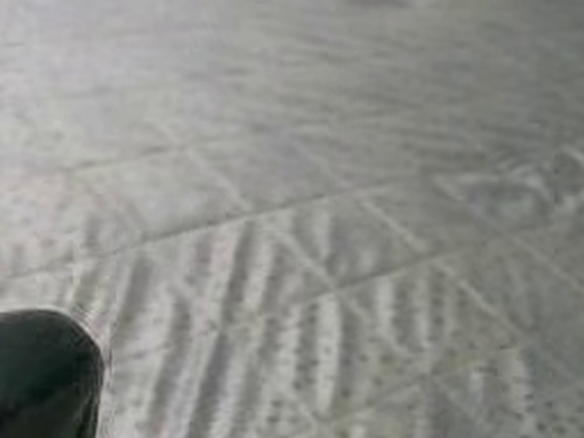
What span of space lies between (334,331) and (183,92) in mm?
320

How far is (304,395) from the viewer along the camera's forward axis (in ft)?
1.928

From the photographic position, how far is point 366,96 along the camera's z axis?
932 mm

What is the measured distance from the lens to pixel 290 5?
1.068 metres

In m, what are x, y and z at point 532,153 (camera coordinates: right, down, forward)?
(0.240, -0.064, 0.917)

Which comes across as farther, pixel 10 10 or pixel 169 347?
pixel 10 10

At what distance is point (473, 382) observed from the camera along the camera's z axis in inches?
24.86

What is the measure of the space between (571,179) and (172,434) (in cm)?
52.4

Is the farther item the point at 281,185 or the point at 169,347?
the point at 281,185

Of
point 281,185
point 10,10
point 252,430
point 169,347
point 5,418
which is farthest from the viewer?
point 10,10

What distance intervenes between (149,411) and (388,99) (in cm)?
49.0

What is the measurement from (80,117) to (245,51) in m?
0.225

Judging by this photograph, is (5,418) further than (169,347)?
No

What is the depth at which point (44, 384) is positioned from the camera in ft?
0.279

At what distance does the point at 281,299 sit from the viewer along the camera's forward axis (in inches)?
25.88

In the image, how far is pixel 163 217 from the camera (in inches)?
27.82

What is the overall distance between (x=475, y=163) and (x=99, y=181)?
0.358 metres

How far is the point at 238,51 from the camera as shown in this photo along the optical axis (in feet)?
3.125

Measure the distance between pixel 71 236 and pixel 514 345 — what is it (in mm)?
333

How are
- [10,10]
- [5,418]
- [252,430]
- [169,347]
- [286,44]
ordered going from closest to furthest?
[5,418] < [252,430] < [169,347] < [10,10] < [286,44]

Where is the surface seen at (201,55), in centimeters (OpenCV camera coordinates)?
(-8.8, -15.8, 92.6)

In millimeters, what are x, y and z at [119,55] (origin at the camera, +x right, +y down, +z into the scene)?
(-161, -151, 890)

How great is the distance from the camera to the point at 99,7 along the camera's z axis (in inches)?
37.70
